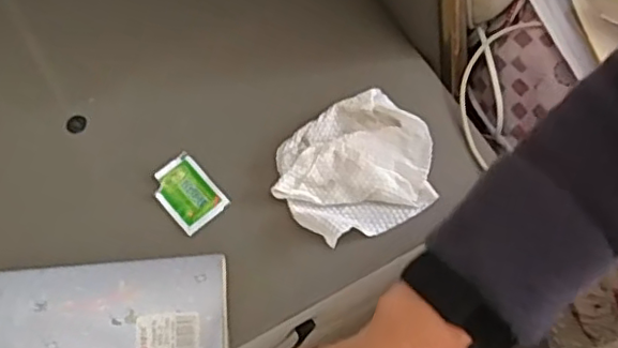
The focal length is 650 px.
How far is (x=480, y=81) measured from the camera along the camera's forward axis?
61.8 centimetres

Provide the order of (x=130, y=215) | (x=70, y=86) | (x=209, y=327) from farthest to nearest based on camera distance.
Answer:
1. (x=70, y=86)
2. (x=130, y=215)
3. (x=209, y=327)

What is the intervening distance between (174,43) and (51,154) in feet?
0.457

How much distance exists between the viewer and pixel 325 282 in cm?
47.9

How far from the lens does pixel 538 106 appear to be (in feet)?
1.871

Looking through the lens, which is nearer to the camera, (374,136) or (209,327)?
(209,327)

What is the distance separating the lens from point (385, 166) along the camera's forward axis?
49.7 cm

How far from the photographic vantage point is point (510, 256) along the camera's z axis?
30.2 cm

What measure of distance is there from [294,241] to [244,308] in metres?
0.061

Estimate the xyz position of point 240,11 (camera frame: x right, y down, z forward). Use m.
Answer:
(-0.061, -0.144, 0.579)

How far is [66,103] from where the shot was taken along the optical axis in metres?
0.539

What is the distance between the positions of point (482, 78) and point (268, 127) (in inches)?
8.56

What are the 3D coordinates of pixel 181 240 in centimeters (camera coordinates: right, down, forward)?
(-9.4, 4.9, 48.4)

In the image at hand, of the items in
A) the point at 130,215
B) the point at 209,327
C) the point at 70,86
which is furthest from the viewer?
the point at 70,86

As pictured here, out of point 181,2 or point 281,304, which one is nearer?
point 281,304

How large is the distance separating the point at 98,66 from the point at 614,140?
0.416m

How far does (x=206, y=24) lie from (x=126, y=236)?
8.04 inches

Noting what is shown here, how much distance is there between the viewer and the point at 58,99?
541 millimetres

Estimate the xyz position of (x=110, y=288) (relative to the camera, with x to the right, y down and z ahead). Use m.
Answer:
(-0.137, 0.079, 0.452)

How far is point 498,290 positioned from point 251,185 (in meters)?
0.247

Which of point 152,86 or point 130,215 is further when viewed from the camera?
point 152,86

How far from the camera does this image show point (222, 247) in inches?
19.00

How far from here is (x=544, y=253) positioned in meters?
0.302
